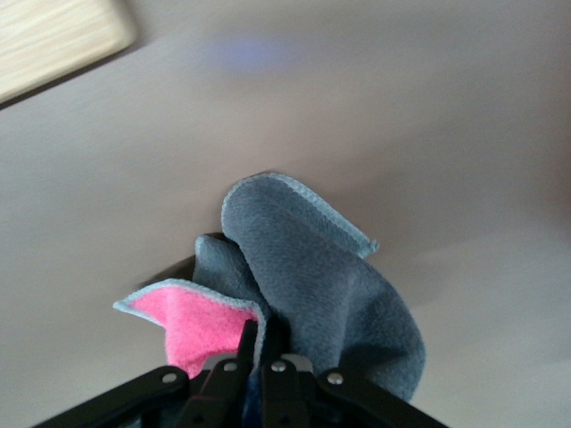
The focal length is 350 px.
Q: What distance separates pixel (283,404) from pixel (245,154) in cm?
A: approximately 11.9 centimeters
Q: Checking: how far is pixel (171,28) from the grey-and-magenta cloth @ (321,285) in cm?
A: approximately 12.8 centimeters
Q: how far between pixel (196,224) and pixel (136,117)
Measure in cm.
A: approximately 6.3 centimeters
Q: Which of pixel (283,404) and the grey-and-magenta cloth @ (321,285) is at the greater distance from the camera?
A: the grey-and-magenta cloth @ (321,285)
